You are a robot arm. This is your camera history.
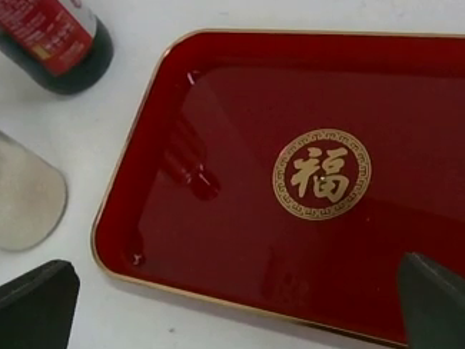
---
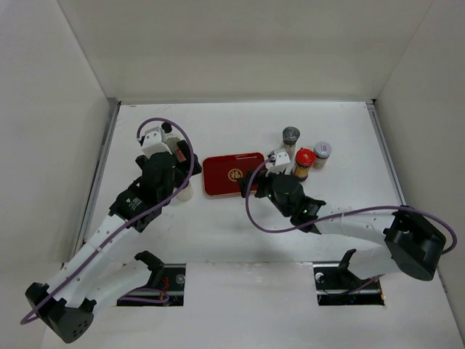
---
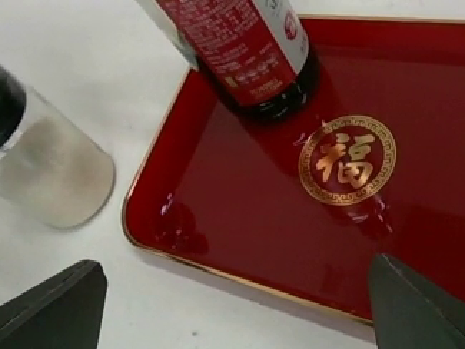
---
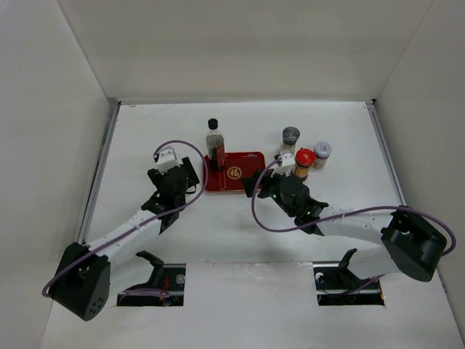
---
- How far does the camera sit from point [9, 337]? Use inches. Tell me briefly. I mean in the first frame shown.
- Depth: 4.3 inches.
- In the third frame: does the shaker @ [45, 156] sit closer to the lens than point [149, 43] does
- yes
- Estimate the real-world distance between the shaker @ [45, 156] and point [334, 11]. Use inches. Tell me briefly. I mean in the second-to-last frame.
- Somewhere around 8.0 inches.
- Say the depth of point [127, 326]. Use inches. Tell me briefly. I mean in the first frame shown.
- Roughly 12.5 inches from the viewpoint.
